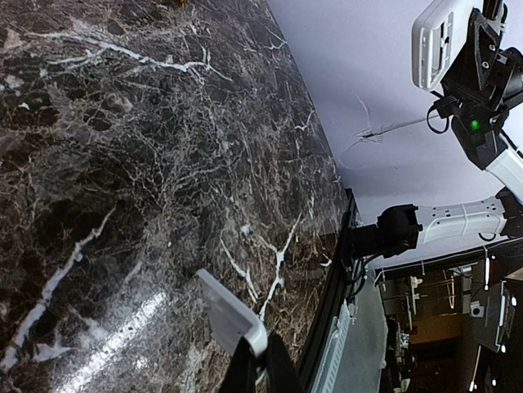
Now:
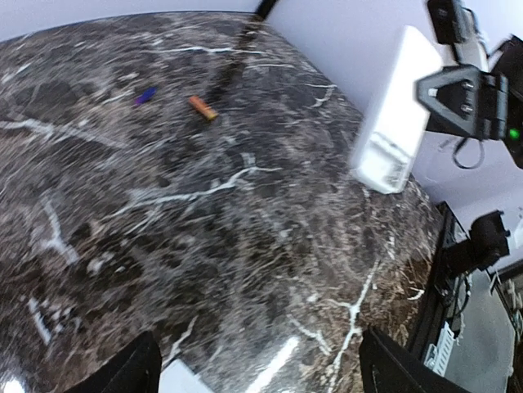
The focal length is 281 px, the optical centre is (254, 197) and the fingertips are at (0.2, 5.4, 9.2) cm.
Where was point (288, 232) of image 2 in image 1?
[229, 146]
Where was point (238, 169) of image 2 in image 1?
[195, 58]
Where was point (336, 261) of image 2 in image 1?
[268, 197]
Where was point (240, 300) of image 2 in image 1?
[172, 204]
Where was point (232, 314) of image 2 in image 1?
[160, 220]
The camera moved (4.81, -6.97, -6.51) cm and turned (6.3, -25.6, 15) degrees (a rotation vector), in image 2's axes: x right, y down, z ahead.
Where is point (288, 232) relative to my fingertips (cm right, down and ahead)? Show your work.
Same point in image 1: (229, 146)
Lens distortion: small
With the camera's turn undone = (229, 146) rotated by (-6.3, 25.6, -15) degrees = (348, 167)
Parallax in y = 167 - 232 = -65 px
Pixels from centre = 167 - 197 = -30 px
Depth = (focal length * move down - pixels from centre * move ahead) / parallax = (281 * (-6.97) - (-30) * (-6.51)) / (-65) = (-1958.57 - 195.3) / (-65) = -2153.87 / (-65) = 33.1 cm
Right of the camera = (x - centre x) * depth / focal length = (288 - 254) * 33.1 / 281 = 4.0 cm
Down from the camera = (y - centre y) * depth / focal length = (232 - 197) * 33.1 / 281 = 4.1 cm
Offset = (right, down, depth) - fingertips = (4.0, 4.1, 33.1) - (0.2, 5.4, 9.2) = (3.8, -1.3, 23.9) cm
Between the fingers? no
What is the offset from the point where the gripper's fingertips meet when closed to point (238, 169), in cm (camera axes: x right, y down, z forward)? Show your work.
Same point in image 1: (195, 58)
Lens distortion: too large to triangulate
Depth ≈ 33.8 cm
Right of the camera = (x - centre x) * depth / focal length = (238 - 254) * 33.8 / 281 = -1.9 cm
Down from the camera = (y - centre y) * depth / focal length = (169 - 197) * 33.8 / 281 = -3.4 cm
Offset = (right, down, depth) - fingertips = (-1.9, -3.4, 33.8) - (0.2, 5.4, 9.2) = (-2.1, -8.8, 24.6) cm
Between the fingers? no
